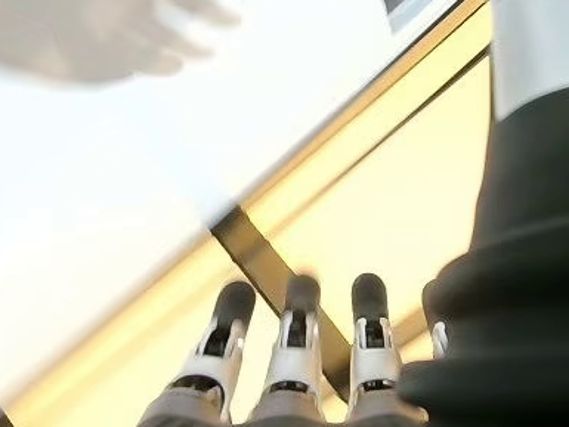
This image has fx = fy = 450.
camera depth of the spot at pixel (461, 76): 0.520 m
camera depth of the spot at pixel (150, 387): 0.710 m
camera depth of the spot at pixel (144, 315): 0.693 m
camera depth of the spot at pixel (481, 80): 0.516 m
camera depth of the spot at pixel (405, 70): 0.534 m
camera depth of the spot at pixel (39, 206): 0.285 m
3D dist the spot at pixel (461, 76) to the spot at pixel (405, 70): 0.068 m
